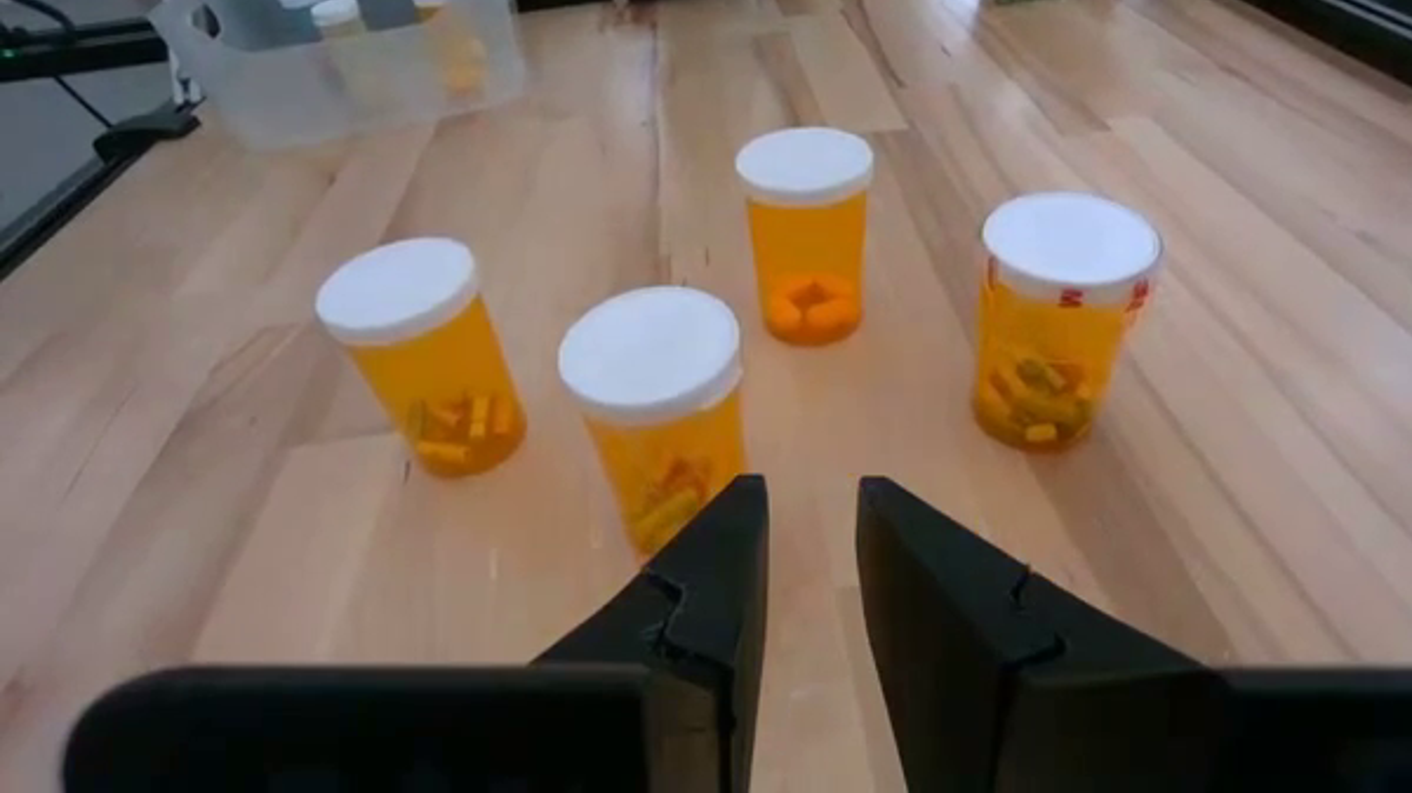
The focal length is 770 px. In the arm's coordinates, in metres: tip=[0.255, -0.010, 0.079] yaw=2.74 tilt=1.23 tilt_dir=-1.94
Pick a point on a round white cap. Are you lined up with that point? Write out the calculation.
Round white cap: pixel (803, 165)
Where the gripper would land if lowered straight down: (830, 772)
Gap right in the image ~ 0.006 m (as if seen from straight overhead; perspective puts the point's pixel left of the landing spot)
Gap up in the image ~ 0.161 m
Image right, in the arm's axes = (cos(yaw), sin(yaw)) = (cos(2.74), sin(2.74)) = (-0.920, 0.391)
Image up, in the arm's axes = (-sin(yaw), cos(yaw)) = (-0.391, -0.920)
Move = gap right * image right + gap up * image up = 0.006 * (-0.920, 0.391) + 0.161 * (-0.391, -0.920) = (-0.068, -0.146) m
New position = tip + move = (0.255, -0.010) + (-0.068, -0.146) = (0.187, -0.156) m
Distance to move = sqrt((-0.068)**2 + (-0.146)**2) = 0.161 m
Lined up (within 0.02 m)? 0.161 >= 0.02, so no
